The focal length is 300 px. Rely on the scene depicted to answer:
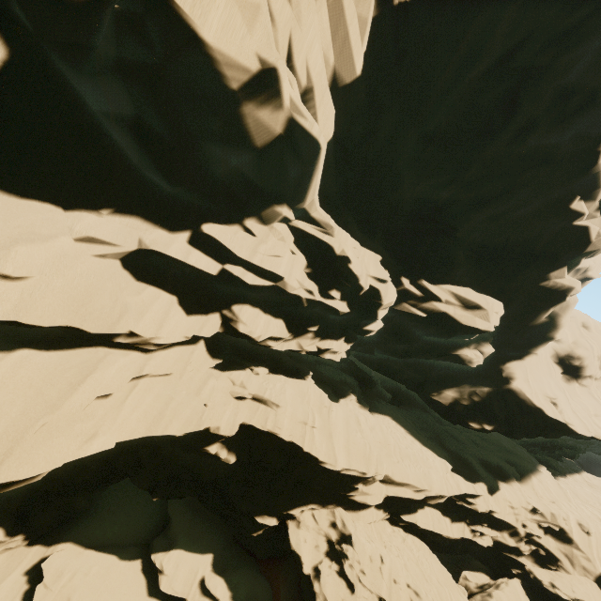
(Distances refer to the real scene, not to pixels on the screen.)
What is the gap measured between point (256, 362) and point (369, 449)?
7455 mm

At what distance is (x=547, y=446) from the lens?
32.0m

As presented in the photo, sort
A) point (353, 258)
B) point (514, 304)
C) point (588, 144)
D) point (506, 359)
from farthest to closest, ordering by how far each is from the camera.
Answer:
1. point (506, 359)
2. point (514, 304)
3. point (588, 144)
4. point (353, 258)

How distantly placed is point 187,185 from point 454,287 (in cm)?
1637

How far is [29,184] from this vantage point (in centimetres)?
719

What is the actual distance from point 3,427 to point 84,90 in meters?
7.90

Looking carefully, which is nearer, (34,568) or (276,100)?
(276,100)

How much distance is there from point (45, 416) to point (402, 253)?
18497 millimetres

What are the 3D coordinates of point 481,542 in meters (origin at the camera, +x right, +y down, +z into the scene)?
(11.36, 15.20, 18.89)

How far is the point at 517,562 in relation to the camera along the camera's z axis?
19297mm

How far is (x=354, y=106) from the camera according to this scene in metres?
13.6

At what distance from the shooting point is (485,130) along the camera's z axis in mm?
16078

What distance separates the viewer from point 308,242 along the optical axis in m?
14.1

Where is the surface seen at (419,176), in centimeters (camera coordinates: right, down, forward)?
(725, -759, 1833)

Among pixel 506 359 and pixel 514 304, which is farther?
pixel 506 359

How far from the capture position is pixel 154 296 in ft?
33.3

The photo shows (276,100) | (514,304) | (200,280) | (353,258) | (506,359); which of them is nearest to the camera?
(276,100)

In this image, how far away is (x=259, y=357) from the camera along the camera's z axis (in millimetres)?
16391

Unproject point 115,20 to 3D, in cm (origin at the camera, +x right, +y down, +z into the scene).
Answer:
(-342, -517, 554)

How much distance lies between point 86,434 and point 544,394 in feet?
86.6

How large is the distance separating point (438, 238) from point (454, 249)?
4.13 feet

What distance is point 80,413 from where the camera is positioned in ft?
25.1

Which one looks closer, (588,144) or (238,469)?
(238,469)
